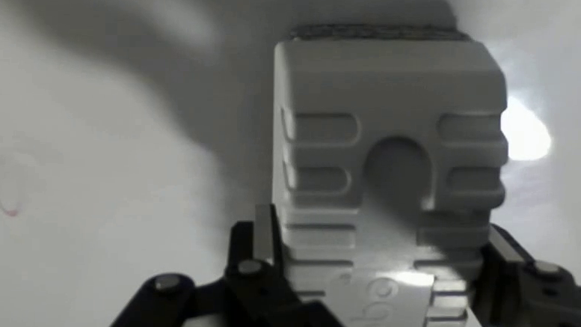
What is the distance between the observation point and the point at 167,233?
21.3 centimetres

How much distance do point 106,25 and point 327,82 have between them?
0.078 meters

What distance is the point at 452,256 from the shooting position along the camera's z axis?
0.144 m

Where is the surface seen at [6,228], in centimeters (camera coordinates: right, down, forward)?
(-11.8, 2.7, 20.6)

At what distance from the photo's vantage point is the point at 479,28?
0.540 feet

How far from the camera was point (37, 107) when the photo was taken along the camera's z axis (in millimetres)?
175

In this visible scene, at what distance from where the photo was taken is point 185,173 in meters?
0.194

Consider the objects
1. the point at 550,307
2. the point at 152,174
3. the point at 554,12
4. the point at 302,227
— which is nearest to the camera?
the point at 550,307

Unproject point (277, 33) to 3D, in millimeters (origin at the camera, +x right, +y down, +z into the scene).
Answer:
(-4, -41, 163)

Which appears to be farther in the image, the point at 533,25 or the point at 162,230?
the point at 162,230

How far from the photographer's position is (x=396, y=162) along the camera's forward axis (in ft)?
0.438

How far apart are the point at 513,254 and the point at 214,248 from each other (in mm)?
122

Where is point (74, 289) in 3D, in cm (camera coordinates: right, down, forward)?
(-10.0, 5.8, 23.2)

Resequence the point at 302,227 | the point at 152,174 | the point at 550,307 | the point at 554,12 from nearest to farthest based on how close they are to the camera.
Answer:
the point at 550,307 → the point at 302,227 → the point at 554,12 → the point at 152,174

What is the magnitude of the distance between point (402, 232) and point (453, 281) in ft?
0.075

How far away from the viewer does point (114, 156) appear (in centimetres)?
18.8

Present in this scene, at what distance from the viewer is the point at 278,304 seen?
10.7cm

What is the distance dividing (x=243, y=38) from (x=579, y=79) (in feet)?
0.371

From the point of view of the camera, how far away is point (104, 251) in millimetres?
217

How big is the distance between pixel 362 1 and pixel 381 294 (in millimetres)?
87

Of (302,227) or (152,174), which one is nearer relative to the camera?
(302,227)

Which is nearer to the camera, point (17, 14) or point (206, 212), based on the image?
point (17, 14)

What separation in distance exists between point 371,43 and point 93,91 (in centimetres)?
9.4
